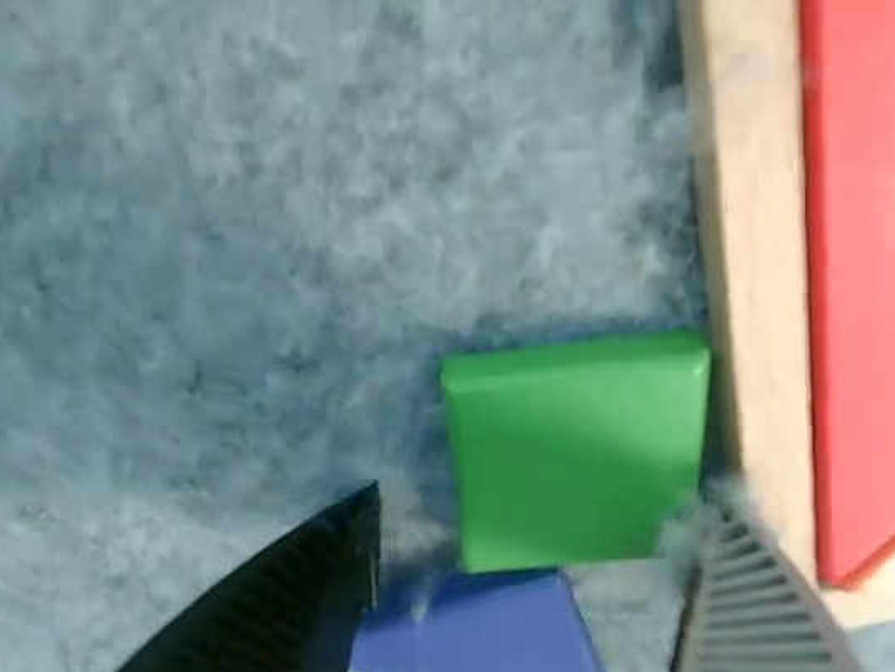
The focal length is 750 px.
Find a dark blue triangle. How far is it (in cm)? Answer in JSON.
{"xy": [498, 646], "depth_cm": 12.6}
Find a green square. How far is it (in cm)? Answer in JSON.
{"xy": [573, 451], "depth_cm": 10.5}
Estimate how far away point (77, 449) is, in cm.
11.7
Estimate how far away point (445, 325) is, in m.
0.105
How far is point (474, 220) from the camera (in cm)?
9.7
